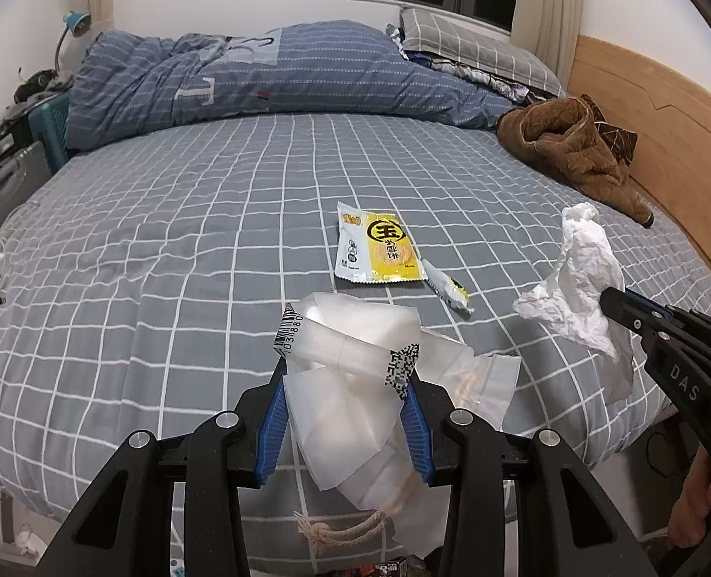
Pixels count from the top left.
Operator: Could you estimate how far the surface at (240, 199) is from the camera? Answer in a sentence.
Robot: The estimated depth of the surface at (240, 199) from the camera is 0.386 m.
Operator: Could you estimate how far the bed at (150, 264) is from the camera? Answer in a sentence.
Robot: The estimated depth of the bed at (150, 264) from the camera is 0.279 m.
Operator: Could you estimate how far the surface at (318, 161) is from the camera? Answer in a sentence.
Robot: The estimated depth of the surface at (318, 161) from the camera is 0.509 m.
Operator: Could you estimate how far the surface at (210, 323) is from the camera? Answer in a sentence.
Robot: The estimated depth of the surface at (210, 323) from the camera is 0.235 m.
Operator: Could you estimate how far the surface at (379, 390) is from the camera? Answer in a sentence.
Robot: The estimated depth of the surface at (379, 390) from the camera is 0.096 m.
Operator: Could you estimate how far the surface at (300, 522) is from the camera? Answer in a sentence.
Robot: The estimated depth of the surface at (300, 522) from the camera is 0.144 m.
